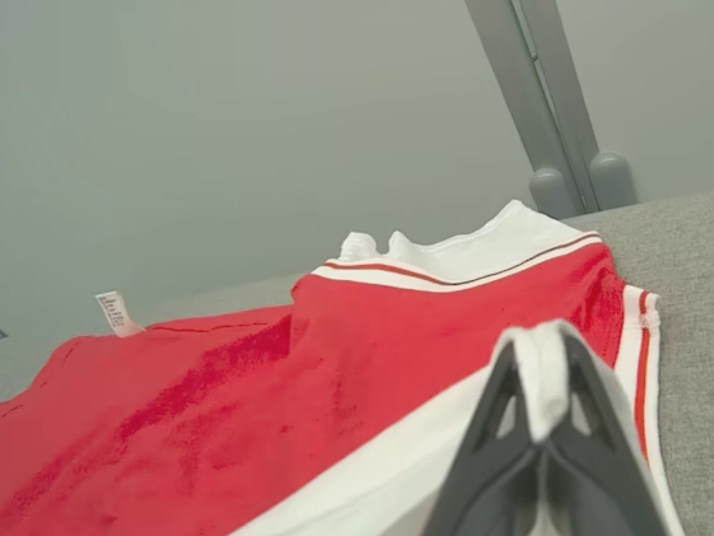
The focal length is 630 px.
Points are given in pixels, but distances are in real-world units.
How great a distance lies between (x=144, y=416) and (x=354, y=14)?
0.41 m

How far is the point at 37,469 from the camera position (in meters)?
0.35

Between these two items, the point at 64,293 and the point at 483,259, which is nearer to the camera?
the point at 483,259

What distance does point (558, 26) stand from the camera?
52.6cm

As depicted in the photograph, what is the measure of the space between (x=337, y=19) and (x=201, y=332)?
34.5cm

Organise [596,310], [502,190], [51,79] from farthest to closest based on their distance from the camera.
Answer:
1. [51,79]
2. [502,190]
3. [596,310]

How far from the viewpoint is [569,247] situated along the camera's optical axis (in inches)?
11.22

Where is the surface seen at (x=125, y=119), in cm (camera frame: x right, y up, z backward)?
(-24.2, 16.0, -76.9)

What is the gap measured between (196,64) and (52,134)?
0.23 m

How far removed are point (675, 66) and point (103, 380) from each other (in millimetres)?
490

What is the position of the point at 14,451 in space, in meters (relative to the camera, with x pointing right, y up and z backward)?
(-0.181, -0.100, -0.385)

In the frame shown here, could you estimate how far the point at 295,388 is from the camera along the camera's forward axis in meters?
0.28

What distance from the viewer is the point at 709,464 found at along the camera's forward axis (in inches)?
6.77

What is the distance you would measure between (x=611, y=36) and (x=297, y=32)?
28.9 centimetres

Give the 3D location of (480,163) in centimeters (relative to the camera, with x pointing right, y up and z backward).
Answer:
(12.7, 10.9, -64.5)

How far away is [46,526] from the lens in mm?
316

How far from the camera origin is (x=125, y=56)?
712mm

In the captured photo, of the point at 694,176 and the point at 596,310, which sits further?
the point at 694,176

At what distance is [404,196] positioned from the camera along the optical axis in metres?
0.71

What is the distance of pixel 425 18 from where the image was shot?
0.57 m

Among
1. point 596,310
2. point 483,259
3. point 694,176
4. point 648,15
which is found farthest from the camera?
point 694,176

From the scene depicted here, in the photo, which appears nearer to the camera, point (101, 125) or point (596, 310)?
point (596, 310)

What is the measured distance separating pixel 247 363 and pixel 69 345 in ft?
0.66
